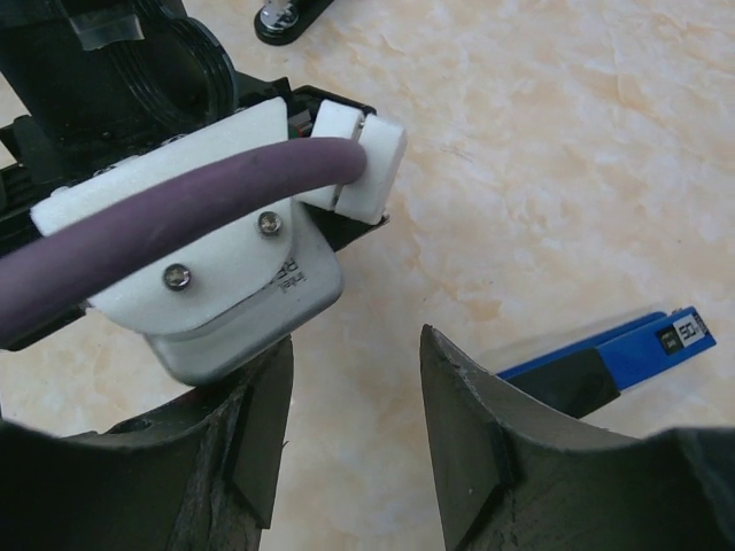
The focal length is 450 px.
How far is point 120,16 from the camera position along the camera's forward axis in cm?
11.6

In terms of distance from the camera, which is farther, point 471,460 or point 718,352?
point 718,352

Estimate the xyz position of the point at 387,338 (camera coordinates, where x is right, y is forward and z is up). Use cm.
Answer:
(1.2, 26.7, -3.5)

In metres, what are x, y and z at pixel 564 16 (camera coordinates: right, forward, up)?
(0.160, 0.360, 0.213)

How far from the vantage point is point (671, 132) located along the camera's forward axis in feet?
1.062

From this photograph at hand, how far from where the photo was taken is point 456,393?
9.4 centimetres

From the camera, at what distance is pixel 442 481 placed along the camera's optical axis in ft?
0.360

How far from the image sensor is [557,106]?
32.9cm

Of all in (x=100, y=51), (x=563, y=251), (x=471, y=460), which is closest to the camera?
(x=471, y=460)

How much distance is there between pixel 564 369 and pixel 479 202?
5.28 inches

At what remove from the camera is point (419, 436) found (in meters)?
0.249

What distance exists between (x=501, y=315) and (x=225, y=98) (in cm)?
20.0

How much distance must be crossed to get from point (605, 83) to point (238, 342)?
14.23 inches

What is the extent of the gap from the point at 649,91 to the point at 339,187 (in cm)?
34.9

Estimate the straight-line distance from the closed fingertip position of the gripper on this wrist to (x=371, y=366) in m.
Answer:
0.116

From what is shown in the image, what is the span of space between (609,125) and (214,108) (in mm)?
297

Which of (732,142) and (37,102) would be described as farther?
(732,142)

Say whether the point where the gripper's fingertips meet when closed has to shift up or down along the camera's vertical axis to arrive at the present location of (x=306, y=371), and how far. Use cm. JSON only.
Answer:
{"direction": "down", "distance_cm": 3.3}

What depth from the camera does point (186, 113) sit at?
136 mm

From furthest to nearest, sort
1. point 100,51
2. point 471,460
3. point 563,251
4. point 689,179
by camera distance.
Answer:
1. point 689,179
2. point 563,251
3. point 100,51
4. point 471,460

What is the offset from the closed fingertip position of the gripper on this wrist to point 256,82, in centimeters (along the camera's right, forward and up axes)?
(-3.3, 0.1, 8.6)

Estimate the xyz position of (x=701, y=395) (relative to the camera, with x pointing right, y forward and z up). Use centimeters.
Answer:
(19.5, 26.0, -6.8)

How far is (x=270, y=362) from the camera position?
0.368 ft

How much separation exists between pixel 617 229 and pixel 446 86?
0.516 ft

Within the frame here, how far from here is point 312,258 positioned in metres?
0.093

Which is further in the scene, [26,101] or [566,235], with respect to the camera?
[566,235]

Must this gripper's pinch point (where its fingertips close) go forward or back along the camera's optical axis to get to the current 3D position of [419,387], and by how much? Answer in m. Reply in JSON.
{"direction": "forward", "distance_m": 0.109}
